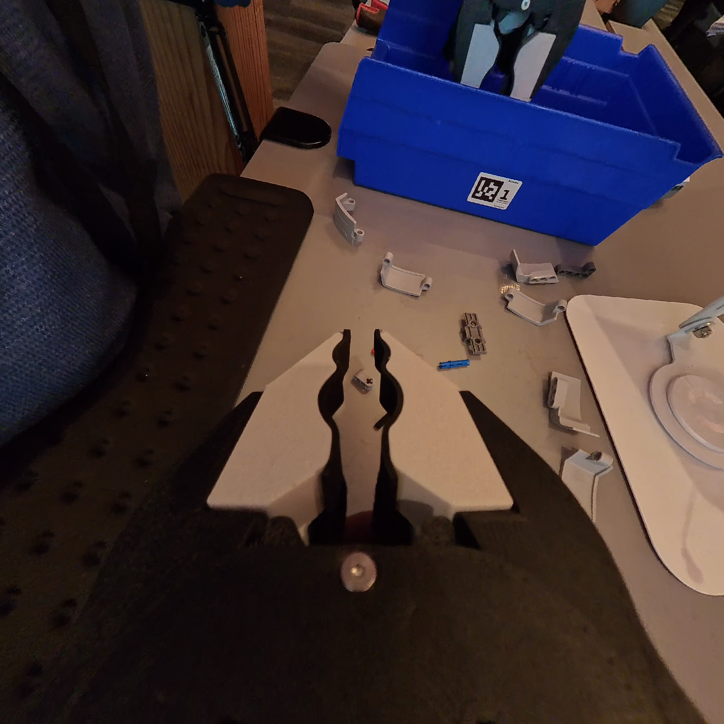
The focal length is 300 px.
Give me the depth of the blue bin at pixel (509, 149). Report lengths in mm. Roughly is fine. 250
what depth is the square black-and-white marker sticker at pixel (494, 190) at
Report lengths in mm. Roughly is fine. 287
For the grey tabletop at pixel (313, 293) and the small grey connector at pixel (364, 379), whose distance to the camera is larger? grey tabletop
